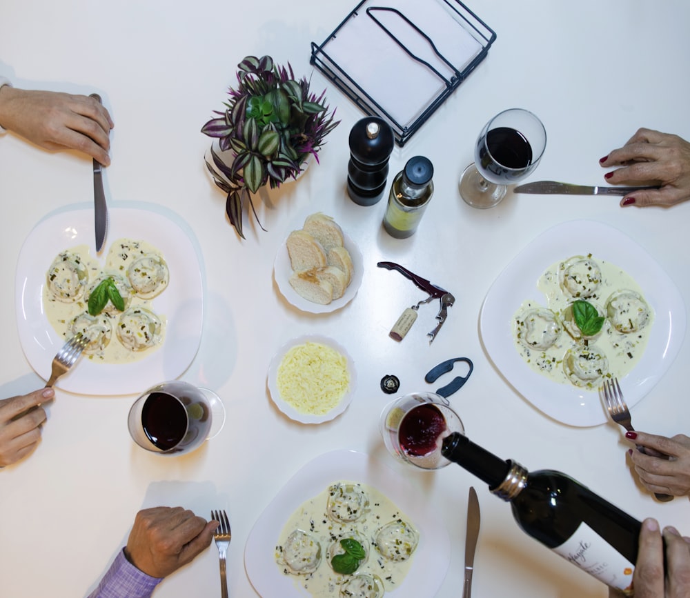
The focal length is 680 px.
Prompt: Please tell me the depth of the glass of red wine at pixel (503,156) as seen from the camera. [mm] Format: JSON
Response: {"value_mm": 890}

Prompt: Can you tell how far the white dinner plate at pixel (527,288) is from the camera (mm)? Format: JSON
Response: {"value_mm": 934}

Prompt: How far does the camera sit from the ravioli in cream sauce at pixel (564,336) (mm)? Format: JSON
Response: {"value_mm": 928}

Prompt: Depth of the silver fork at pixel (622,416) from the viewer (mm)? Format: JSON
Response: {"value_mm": 902}

